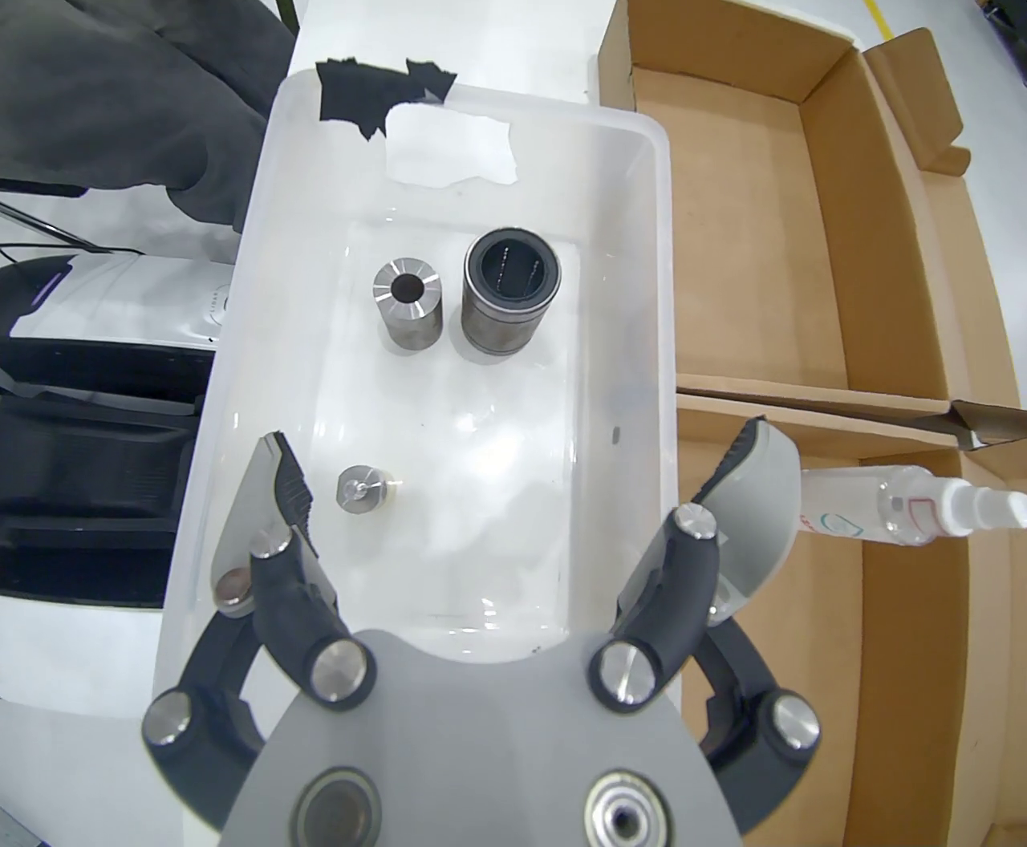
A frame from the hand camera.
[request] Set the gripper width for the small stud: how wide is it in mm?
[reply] 27
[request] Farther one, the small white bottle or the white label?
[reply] white label
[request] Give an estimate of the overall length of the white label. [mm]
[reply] 71
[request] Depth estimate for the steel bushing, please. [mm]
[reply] 225
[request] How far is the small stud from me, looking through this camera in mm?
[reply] 196
